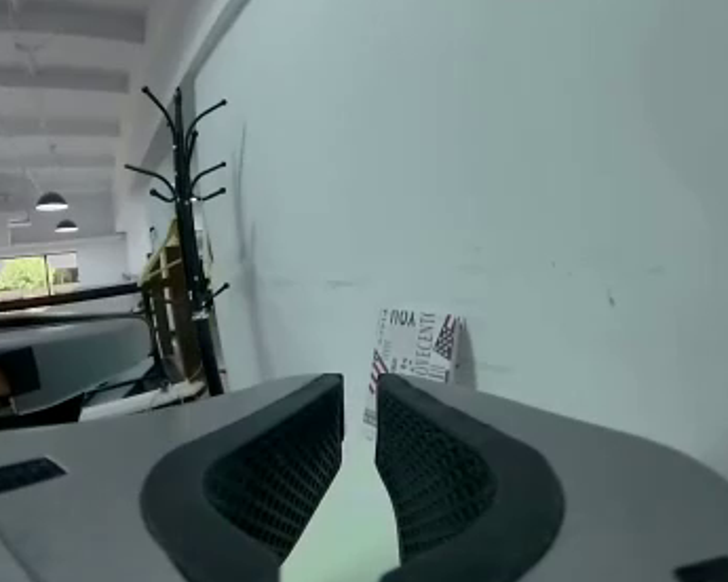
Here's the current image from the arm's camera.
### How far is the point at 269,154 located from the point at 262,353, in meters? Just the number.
0.726

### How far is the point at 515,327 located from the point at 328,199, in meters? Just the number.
0.513

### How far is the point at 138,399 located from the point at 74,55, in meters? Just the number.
4.084

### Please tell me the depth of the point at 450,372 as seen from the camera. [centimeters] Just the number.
53.8

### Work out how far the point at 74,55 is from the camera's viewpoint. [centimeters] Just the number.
238.7

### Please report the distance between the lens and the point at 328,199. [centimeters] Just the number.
76.4

